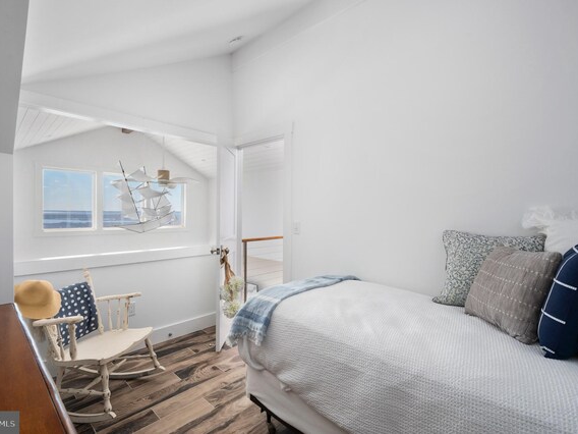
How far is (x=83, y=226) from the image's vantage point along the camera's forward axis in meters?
3.64

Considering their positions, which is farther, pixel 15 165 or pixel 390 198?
pixel 15 165

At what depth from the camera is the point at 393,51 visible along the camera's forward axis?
6.79 feet

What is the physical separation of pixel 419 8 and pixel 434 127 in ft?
2.62

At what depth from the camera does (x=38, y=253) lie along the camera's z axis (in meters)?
3.17

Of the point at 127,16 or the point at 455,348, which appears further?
the point at 127,16

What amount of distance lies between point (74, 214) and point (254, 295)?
3.09 m

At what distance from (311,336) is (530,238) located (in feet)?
3.79

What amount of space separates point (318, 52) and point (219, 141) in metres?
1.24

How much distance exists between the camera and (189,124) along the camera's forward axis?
9.39ft

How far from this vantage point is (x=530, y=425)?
32.4 inches

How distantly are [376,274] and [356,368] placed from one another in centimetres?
104

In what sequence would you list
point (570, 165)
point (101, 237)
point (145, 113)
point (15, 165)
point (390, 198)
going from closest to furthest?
point (570, 165)
point (390, 198)
point (145, 113)
point (15, 165)
point (101, 237)

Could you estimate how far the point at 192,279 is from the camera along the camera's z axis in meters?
3.27

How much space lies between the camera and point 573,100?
1470 millimetres

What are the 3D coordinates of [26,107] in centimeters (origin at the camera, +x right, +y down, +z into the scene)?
(-180, -75, 193)

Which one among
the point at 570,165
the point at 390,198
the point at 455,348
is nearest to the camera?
the point at 455,348

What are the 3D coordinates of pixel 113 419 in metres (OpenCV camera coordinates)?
(-1.12, 1.28, 1.81)

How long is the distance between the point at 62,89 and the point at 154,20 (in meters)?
0.97

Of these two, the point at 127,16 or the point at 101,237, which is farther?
the point at 101,237

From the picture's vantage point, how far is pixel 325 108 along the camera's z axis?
7.99 feet

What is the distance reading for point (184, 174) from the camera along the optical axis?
445cm

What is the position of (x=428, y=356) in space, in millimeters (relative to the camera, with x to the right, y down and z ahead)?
(497, 497, 1080)
